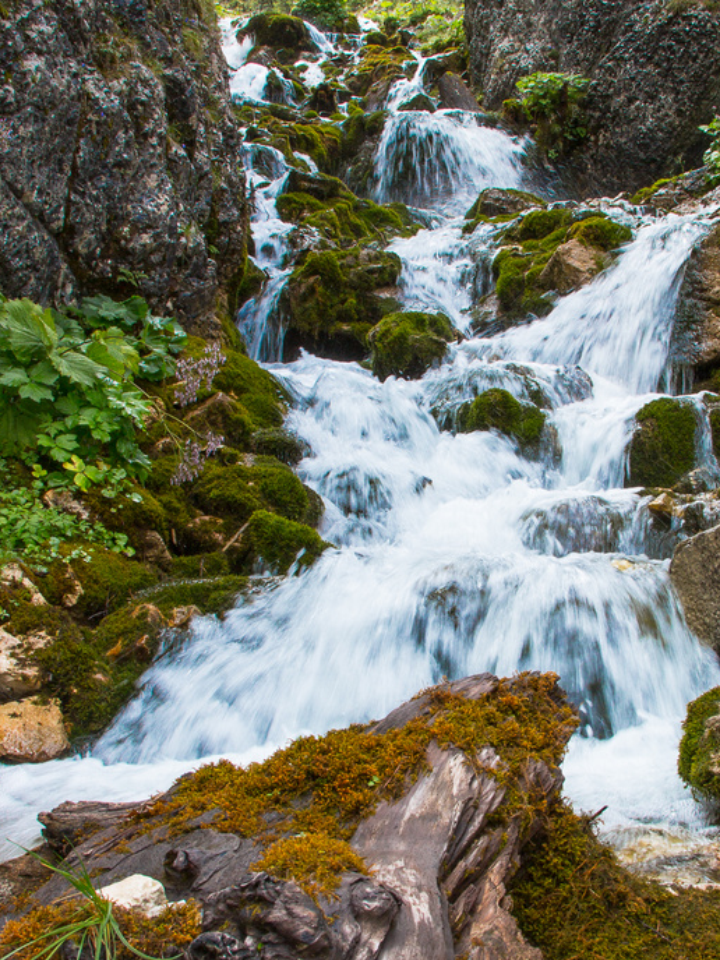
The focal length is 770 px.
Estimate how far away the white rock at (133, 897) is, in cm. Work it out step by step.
Opposite edges: (103, 887), (165, 907)
True span ≈ 15.7 cm
Span in pixels = √((165 - 103)² + (907 - 887)²) = 65 px
Distance from the camera = focal length × true span / span in pixels = 770 × 15.7 / 65 = 186.0 cm
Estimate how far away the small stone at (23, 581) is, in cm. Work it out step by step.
Opposite edges: (6, 563), (36, 605)
True span ≈ 31.6 cm
Span in pixels = √((36 - 6)² + (605 - 563)²) = 52 px
Distance from the camera = focal length × true span / span in pixels = 770 × 31.6 / 52 = 467.9 cm
